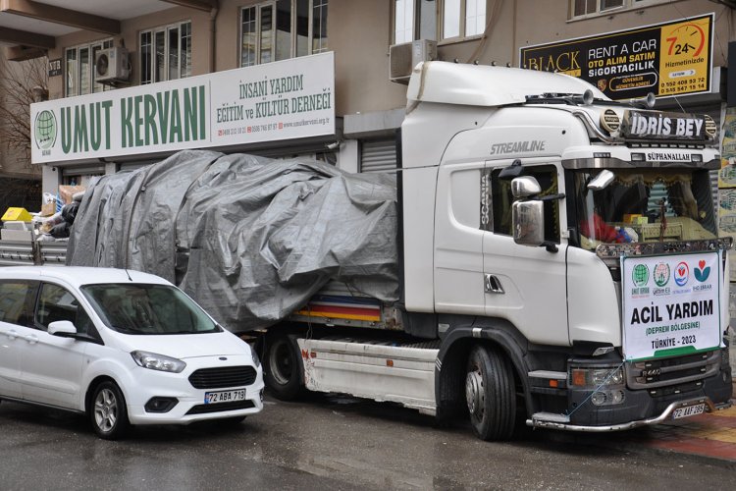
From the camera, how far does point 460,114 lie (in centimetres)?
868

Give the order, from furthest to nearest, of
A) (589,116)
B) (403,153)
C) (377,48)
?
1. (377,48)
2. (403,153)
3. (589,116)

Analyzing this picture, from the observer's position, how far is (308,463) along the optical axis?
24.8 ft

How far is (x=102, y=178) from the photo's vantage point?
12.9 metres

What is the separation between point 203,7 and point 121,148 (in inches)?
158

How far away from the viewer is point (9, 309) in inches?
374

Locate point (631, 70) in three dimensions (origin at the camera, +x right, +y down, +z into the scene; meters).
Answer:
(3.46, -2.30, 11.74)

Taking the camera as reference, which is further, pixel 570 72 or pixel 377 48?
pixel 377 48

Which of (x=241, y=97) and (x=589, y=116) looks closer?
(x=589, y=116)

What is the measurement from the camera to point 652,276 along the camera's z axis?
25.2 ft

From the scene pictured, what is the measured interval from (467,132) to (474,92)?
1.24 feet

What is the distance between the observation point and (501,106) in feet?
27.5

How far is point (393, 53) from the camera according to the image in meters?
14.6

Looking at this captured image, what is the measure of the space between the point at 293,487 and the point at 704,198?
4.66 m

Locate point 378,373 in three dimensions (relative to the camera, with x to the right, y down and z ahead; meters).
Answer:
(0.11, 1.34, 9.34)

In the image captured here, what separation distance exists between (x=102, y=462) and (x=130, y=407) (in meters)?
0.71

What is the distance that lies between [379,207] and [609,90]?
411 centimetres

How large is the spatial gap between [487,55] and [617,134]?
259 inches

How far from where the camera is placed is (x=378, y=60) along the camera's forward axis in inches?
611

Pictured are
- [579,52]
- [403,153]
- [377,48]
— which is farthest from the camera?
[377,48]

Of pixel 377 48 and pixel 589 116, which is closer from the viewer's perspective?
pixel 589 116

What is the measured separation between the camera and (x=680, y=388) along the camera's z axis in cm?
785

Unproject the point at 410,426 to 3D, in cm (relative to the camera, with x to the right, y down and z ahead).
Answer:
(44, 188, 928)
